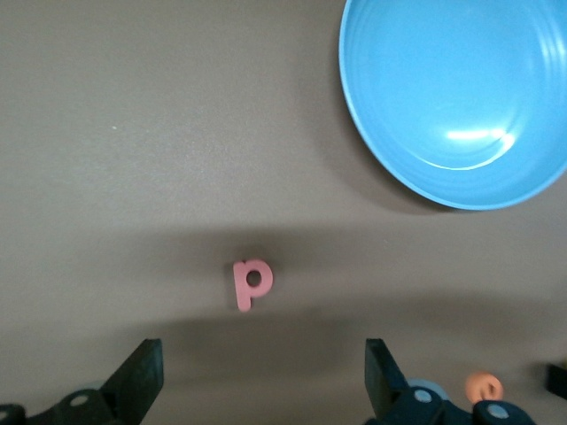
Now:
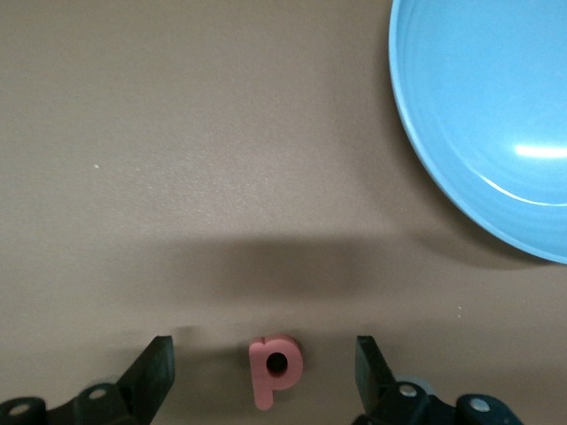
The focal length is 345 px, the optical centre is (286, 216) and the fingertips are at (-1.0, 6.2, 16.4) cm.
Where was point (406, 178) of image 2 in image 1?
[350, 146]
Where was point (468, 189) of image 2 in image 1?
[394, 156]
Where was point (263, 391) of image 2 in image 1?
[243, 297]
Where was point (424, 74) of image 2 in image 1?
[365, 68]
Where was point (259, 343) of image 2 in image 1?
[240, 262]
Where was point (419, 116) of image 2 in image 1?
[360, 99]
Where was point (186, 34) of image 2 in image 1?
[185, 26]
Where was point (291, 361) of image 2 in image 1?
[264, 277]
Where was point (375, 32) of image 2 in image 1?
[331, 33]
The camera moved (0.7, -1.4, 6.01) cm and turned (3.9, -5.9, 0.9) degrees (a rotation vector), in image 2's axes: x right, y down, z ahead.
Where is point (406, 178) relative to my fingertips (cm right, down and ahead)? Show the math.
Match in image 1: (350, 146)
Lens distortion: small
Without the rotation = (350, 146) rotated by (-3.9, 5.9, -0.9) degrees = (386, 167)
Shift in x = 386 - 406 = -20 px
Pixels from centre = 386 - 286 = 100 px
Depth = (focal length * move right - pixels from centre * move ahead) / shift = (345 * 0.7 - 100 * 6.01) / (-20) = (241.5 - 601) / (-20) = -359.5 / (-20) = 18.0 cm
Right of the camera = (x - centre x) * depth / focal length = (406 - 286) * 18.0 / 345 = 6.3 cm
Down from the camera = (y - centre y) * depth / focal length = (178 - 216) * 18.0 / 345 = -2.0 cm
From the fingertips = (right, down, depth) - fingertips = (6.3, -2.0, 18.0) - (-1.0, 6.2, 16.4) = (7.3, -8.2, 1.6) cm
Between the fingers? no
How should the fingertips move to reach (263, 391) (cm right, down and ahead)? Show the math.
Match in image 1: (243, 297)
Lens distortion: small
Without the rotation = (243, 297) rotated by (-3.9, 5.9, -0.9) degrees = (280, 322)
Shift in y = 322 - 391 = -69 px
Pixels from centre = 322 - 216 = 106 px
Depth = (focal length * move down - pixels from centre * move ahead) / shift = (345 * (-1.4) - 106 * 6.01) / (-69) = (-483 - 637.06) / (-69) = -1120.06 / (-69) = 16.2 cm
Right of the camera = (x - centre x) * depth / focal length = (263 - 286) * 16.2 / 345 = -1.1 cm
Down from the camera = (y - centre y) * depth / focal length = (391 - 216) * 16.2 / 345 = 8.2 cm
From the fingertips = (right, down, depth) - fingertips = (-1.1, 8.2, 16.2) - (-1.0, 6.2, 16.4) = (-0.1, 2.0, -0.2) cm
Between the fingers? no
